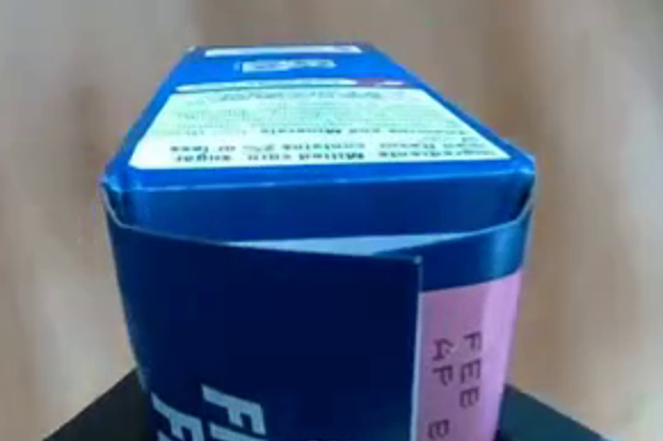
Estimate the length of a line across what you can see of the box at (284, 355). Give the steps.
True size ≈ 3.5 cm
Opposite edges: (136, 355), (508, 355)
Apparent size = 508 - 136 = 372 px
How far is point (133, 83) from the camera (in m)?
0.31
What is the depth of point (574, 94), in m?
0.35
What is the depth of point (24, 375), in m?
0.32
